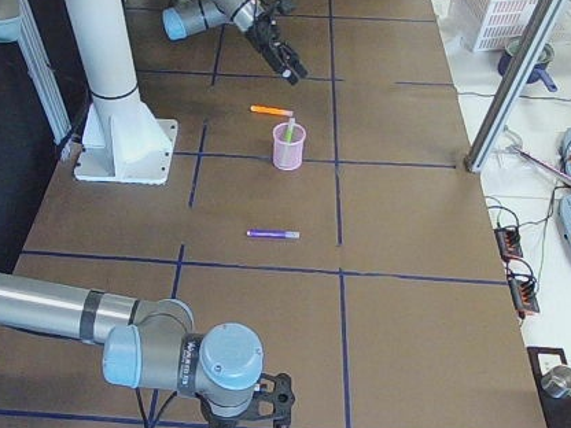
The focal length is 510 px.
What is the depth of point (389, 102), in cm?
162.4
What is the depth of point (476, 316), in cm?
116.4
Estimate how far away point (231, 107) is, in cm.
160.9
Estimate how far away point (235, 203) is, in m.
1.367
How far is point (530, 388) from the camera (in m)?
1.067
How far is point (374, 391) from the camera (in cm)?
105.9
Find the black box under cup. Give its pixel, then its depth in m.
(566, 419), 1.065 m
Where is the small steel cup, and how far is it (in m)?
(557, 383), 1.076 m
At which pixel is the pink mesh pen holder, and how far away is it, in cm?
(287, 147), 140.8 cm
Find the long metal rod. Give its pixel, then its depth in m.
(534, 161), 1.587 m
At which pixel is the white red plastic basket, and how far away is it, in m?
(494, 3), 1.803 m
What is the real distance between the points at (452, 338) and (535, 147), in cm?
90.8
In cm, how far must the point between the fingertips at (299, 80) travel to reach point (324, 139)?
28.2
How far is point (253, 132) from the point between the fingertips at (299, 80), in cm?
30.0
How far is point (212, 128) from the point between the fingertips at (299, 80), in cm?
37.1
